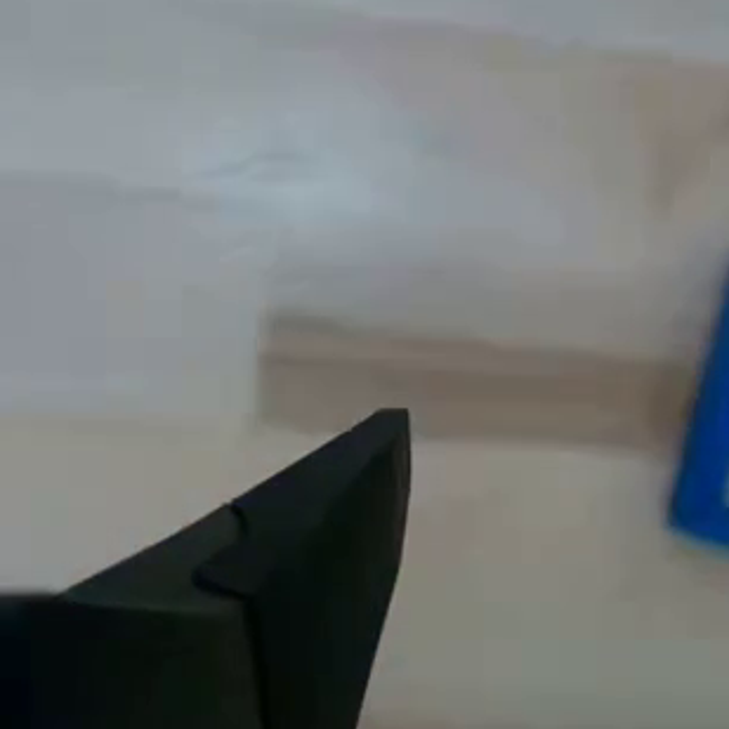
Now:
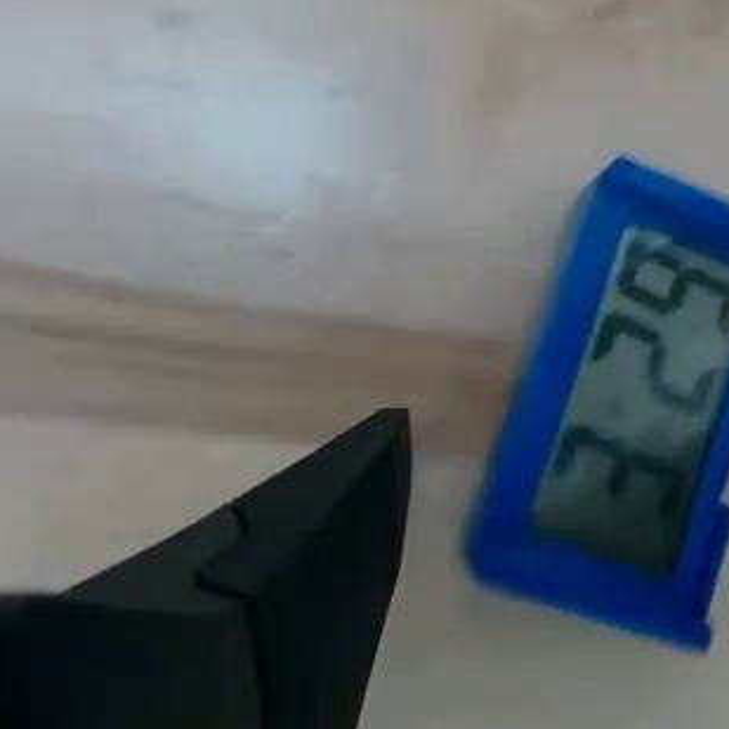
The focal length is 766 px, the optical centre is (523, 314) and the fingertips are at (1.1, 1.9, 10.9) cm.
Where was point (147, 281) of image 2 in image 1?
[441, 332]
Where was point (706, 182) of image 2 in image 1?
out of view
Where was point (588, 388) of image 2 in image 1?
out of view
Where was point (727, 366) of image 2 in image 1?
out of view
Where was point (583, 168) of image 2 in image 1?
out of view
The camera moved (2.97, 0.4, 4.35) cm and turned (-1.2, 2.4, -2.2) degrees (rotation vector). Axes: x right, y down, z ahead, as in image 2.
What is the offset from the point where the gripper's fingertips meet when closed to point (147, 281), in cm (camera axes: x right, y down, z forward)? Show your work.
Match in image 1: (441, 332)
Lens distortion: small
With the camera's turn undone = (441, 332) rotated by (1.2, -2.4, 2.2) degrees = (408, 312)
Disparity in x = 408 - 147 = 261 px
Pixels from centre = 408 - 523 = -115 px
Depth = (focal length · move right - pixels from centre · move ahead) / disparity = (766 · 2.97 - (-115) · 4.35) / 261 = (2275.02 - (-500.25)) / 261 = 2775.27 / 261 = 10.6 cm
Right of the camera = (x - centre x) · depth / focal length = (147 - 523) · 10.6 / 766 = -5.2 cm
Down from the camera = (y - centre y) · depth / focal length = (281 - 314) · 10.6 / 766 = -0.5 cm
From the fingertips = (right, down, depth) - fingertips = (-5.2, -0.5, 10.6) - (1.1, 1.9, 10.9) = (-6.3, -2.4, -0.3) cm
If I closed now, would that point be between the fingertips? no
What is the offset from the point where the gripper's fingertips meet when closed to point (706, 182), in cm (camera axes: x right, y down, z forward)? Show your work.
Match in image 1: out of view, so can't triangulate
Estimated depth ≈ 12.5 cm
Right of the camera = (x - centre x) · depth / focal length = (706 - 523) · 12.5 / 766 = 3.0 cm
Down from the camera = (y - centre y) · depth / focal length = (182 - 314) · 12.5 / 766 = -2.2 cm
From the fingertips = (right, down, depth) - fingertips = (3.0, -2.2, 12.5) - (1.1, 1.9, 10.9) = (1.9, -4.1, 1.6) cm
If I closed now, would that point be between the fingertips? no
